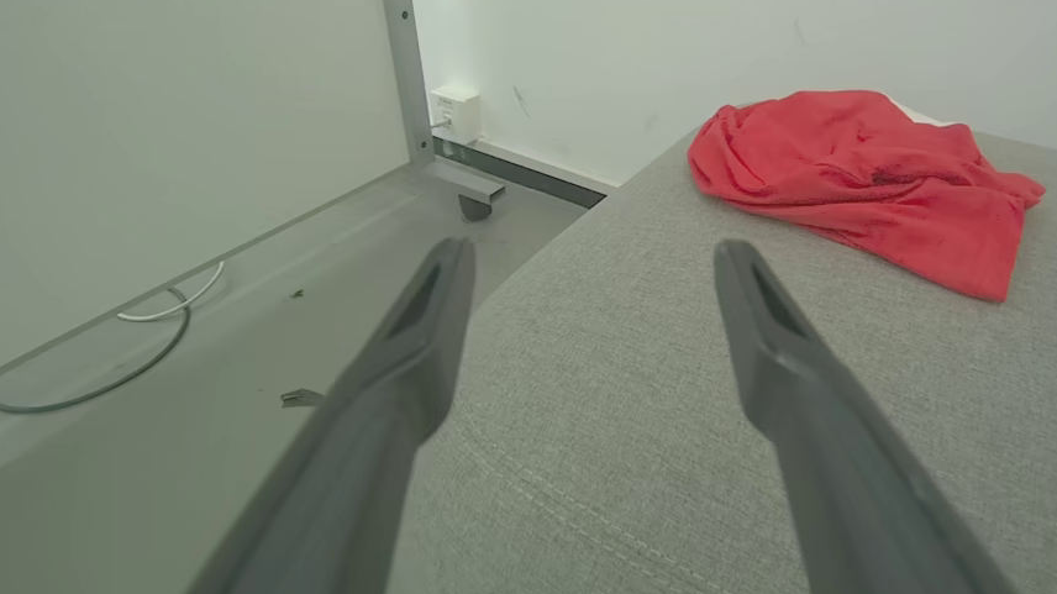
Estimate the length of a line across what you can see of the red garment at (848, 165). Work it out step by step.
Real size ≈ 20.9 cm
Edges: (715, 115), (1020, 230)
Size in the image = √((1020 − 715)² + (230 − 115)²) = 326 px
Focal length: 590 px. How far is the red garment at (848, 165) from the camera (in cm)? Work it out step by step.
Depth = focal length × real size / size in the image = 590 × 20.9 / 326 = 37.8 cm
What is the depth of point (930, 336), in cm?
29.0
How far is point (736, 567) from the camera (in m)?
0.22
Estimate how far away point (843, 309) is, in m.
0.31
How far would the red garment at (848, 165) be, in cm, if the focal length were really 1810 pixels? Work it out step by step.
Depth = focal length × real size / size in the image = 1810 × 20.9 / 326 = 116.0 cm
